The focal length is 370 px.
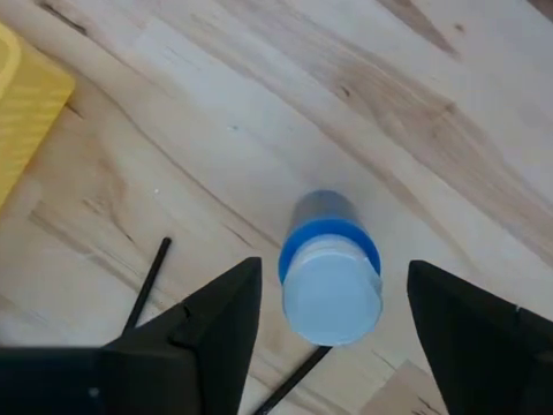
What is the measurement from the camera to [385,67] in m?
0.18

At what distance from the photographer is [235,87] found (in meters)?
0.19

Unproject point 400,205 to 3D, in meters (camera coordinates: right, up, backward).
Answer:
(0.065, 0.001, -0.191)

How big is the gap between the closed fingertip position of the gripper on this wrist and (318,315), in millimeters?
15

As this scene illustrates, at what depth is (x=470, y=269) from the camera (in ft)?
0.63

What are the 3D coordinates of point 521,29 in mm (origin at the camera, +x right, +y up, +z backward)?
(116, 85, -170)

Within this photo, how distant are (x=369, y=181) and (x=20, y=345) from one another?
0.733 feet

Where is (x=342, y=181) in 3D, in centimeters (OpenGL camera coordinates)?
(3.5, 1.3, -19.2)

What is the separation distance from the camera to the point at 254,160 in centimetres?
19.6

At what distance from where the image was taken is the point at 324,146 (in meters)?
0.19

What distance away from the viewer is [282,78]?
0.19 meters

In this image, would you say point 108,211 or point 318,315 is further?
point 108,211

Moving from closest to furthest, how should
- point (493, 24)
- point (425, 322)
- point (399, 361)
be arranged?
point (425, 322)
point (493, 24)
point (399, 361)

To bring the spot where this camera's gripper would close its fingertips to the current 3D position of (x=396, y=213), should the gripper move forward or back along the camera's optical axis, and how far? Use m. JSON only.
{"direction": "forward", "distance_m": 0.084}

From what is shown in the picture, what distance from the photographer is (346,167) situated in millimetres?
191

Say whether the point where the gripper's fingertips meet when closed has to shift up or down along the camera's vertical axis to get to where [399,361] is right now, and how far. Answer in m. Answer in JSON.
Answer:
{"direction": "down", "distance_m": 0.067}

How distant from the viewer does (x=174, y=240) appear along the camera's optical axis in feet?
0.68

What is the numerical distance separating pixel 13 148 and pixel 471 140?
0.22 m

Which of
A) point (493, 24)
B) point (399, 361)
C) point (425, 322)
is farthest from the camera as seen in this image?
point (399, 361)

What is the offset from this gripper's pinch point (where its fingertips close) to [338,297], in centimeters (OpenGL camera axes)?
(-0.2, -0.4, 1.2)

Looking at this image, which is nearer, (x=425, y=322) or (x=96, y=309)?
(x=425, y=322)

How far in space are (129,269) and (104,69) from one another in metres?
0.11

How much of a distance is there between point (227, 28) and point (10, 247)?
170 mm

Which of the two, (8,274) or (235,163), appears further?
(8,274)

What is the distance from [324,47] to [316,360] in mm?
167

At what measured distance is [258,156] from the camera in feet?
0.64

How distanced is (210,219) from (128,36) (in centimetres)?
10.1
